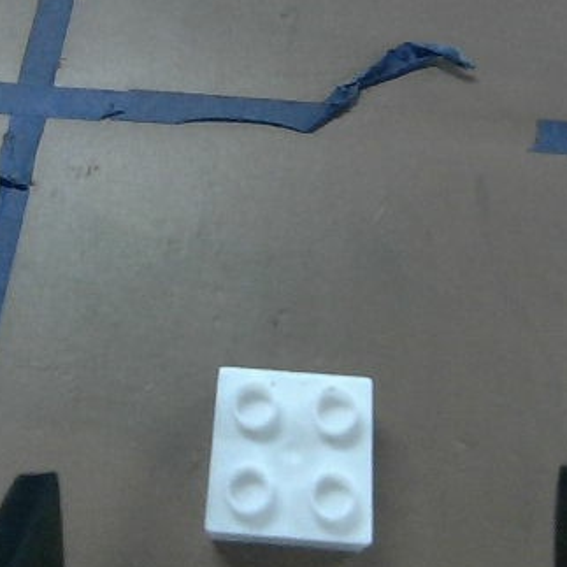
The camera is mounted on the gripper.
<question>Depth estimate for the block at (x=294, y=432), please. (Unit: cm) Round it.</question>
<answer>around 16 centimetres</answer>
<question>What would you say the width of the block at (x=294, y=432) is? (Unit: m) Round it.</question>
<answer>around 0.03 metres</answer>
